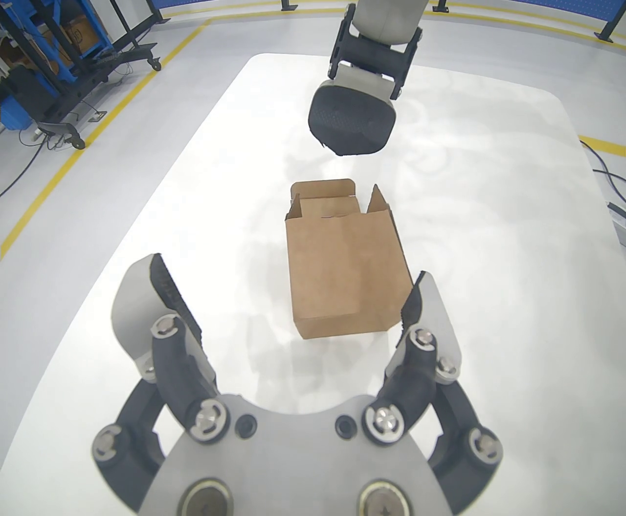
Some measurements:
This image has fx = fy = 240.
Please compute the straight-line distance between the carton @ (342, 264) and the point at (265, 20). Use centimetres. roughly 302 centimeters
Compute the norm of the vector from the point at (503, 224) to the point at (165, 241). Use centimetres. roughly 40 centimeters
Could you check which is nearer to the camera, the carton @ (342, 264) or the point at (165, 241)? the carton @ (342, 264)
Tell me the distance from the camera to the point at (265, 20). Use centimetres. roughly 208 centimeters
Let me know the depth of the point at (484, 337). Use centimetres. roughly 21 centimeters
